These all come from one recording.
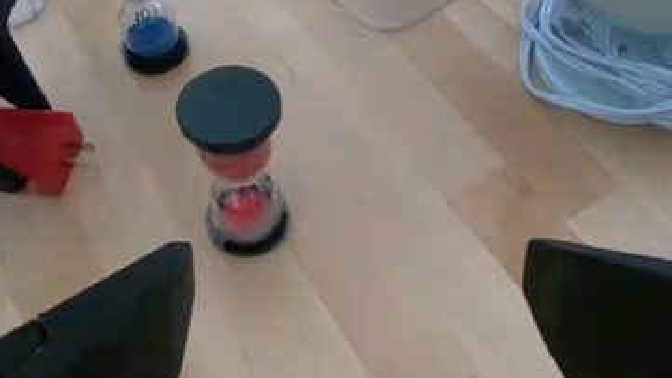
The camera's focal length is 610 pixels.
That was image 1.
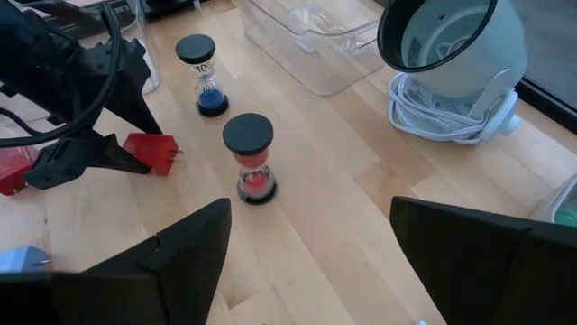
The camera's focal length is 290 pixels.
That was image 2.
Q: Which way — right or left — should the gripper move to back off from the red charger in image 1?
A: right
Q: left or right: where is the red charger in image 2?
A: left
